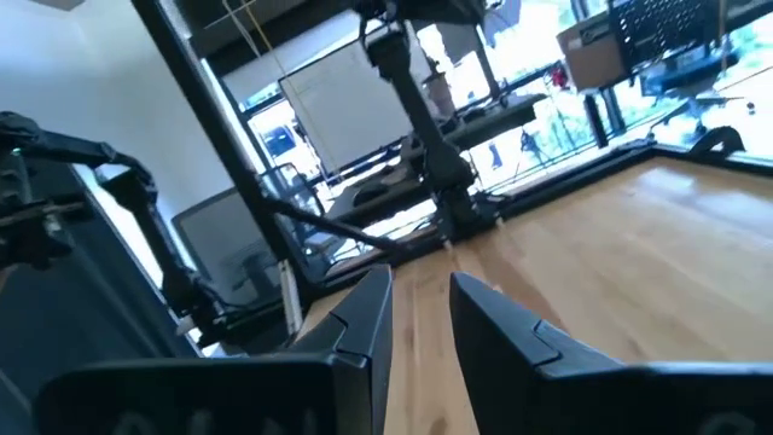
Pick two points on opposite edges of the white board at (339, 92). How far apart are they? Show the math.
Physical size ≈ 87.2 cm
Edge pixels: (322, 59), (370, 151)
Size in pixels = √((370 - 322)² + (151 - 59)²) = 104 px
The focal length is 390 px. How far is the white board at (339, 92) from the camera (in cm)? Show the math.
Depth = focal length · physical size / size in pixels = 390 · 87.2 / 104 = 327.0 cm
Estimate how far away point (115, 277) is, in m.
2.088
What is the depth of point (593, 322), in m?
0.400
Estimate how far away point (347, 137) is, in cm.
346.9
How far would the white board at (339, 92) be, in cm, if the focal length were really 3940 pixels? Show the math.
Depth = focal length · physical size / size in pixels = 3940 · 87.2 / 104 = 3303.5 cm
